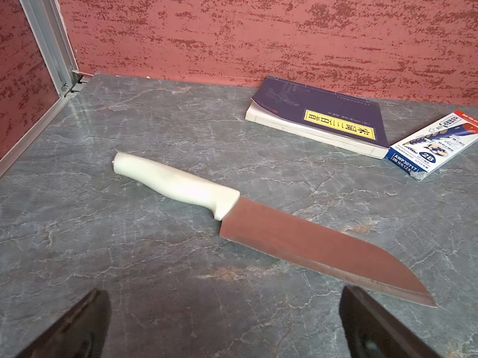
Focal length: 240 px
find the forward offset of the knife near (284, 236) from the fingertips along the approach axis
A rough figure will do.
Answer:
10 cm
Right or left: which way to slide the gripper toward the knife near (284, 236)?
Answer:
Right
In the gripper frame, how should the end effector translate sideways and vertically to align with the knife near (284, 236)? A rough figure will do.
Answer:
Right: 5 cm / down: 7 cm
